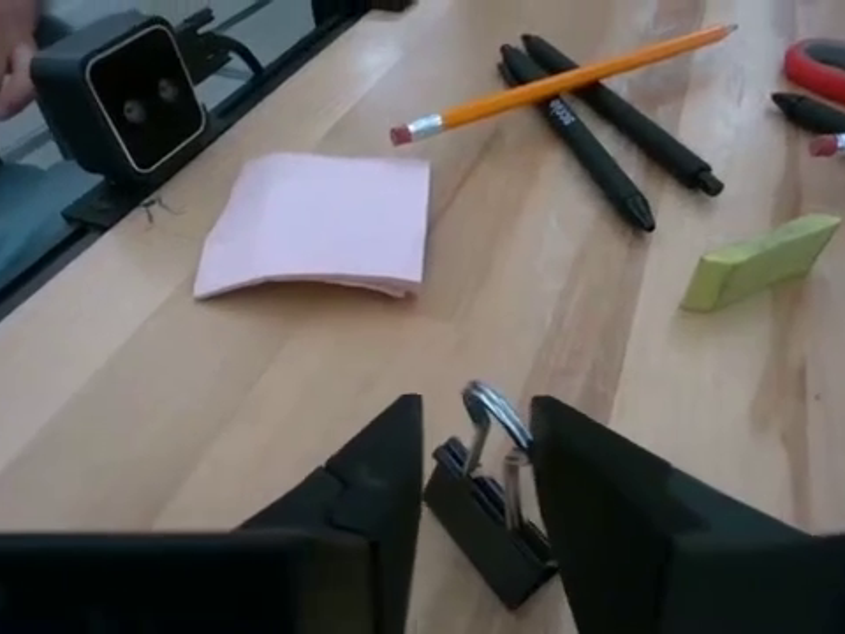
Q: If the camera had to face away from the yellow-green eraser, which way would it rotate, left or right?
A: Left.
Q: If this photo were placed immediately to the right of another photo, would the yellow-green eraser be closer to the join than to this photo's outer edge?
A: No.
